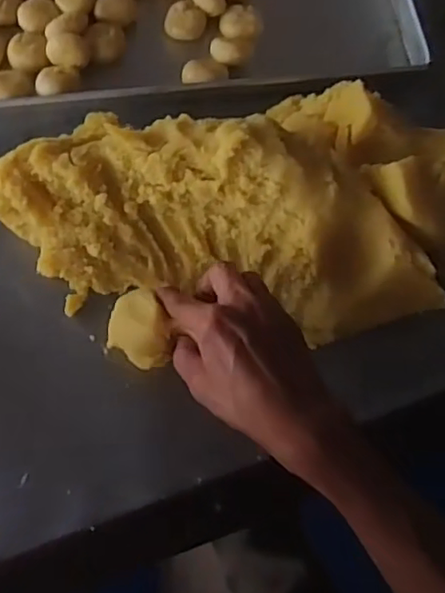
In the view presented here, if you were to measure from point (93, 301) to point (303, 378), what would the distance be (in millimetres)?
194

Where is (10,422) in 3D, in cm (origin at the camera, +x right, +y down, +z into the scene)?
(-16.5, 9.7, 46.8)

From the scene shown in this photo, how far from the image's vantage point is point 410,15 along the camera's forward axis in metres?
0.593

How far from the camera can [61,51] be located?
0.534 metres

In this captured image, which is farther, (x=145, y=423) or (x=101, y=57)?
(x=101, y=57)

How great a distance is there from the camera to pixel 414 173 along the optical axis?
46.7 cm

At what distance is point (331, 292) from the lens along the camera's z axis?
473 mm

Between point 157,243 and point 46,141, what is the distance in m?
0.121

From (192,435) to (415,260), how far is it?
0.209 m

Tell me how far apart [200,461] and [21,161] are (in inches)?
10.49

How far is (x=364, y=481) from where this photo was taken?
380 mm

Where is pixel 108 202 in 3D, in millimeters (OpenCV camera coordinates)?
(-90, -74, 468)

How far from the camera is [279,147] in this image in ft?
1.461

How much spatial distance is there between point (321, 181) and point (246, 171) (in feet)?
0.180

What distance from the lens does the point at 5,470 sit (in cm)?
45.5

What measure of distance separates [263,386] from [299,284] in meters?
0.127

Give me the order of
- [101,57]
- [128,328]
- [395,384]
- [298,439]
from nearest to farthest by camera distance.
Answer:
[298,439], [128,328], [395,384], [101,57]

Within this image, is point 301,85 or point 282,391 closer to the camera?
point 282,391

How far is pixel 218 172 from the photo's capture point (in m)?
0.450

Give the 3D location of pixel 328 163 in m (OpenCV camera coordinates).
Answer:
(0.078, -0.100, 0.458)

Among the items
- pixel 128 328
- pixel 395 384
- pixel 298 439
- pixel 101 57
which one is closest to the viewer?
pixel 298 439

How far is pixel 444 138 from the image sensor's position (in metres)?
0.490

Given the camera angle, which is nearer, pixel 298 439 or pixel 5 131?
pixel 298 439
